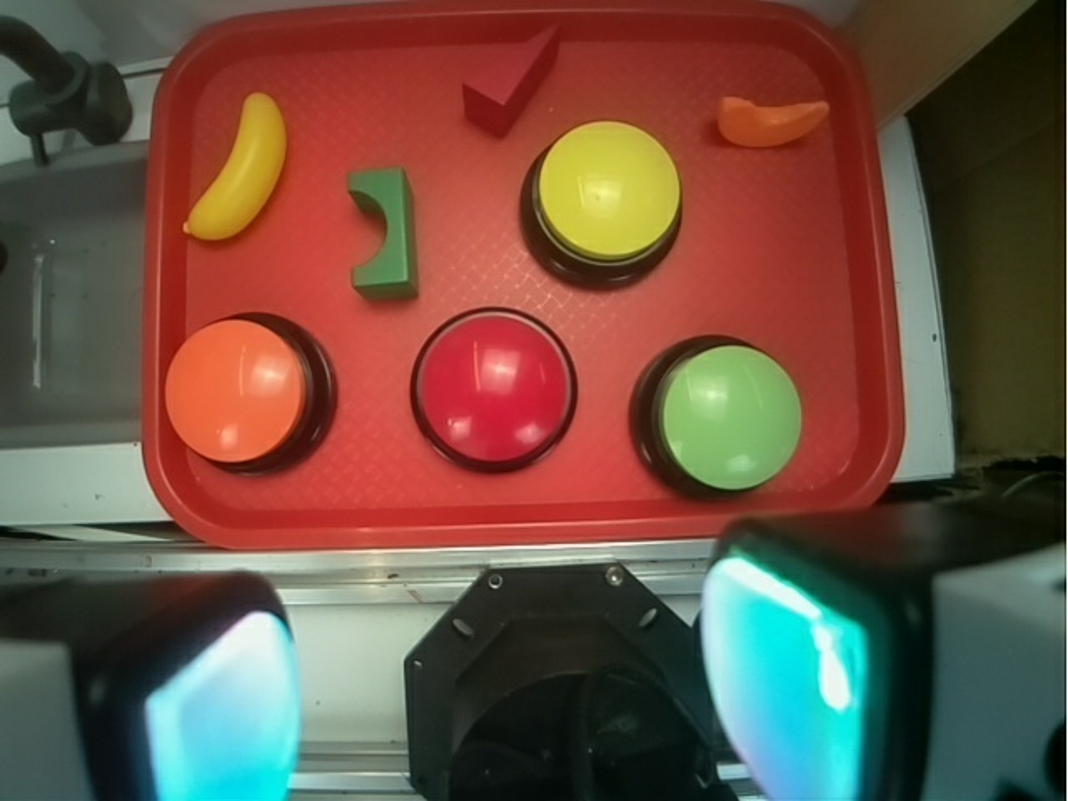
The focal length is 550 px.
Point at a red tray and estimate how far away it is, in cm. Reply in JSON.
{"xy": [503, 509], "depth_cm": 30.7}
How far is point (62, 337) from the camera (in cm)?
31.9
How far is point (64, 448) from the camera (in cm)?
31.5
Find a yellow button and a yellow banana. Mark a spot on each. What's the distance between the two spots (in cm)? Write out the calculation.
Yellow button: pixel (609, 191), depth: about 28.0 cm
Yellow banana: pixel (239, 164), depth: about 29.7 cm
Difference in the image plane: about 20.3 cm
Depth difference = 29.7 - 28.0 = 1.7 cm
Total distance = sqrt(difference in the image plane^2 + depth difference^2) = sqrt(20.3^2 + 1.7^2) = 20.4 cm
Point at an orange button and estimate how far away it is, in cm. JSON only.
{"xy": [239, 389], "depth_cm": 27.4}
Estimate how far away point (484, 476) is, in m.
0.310
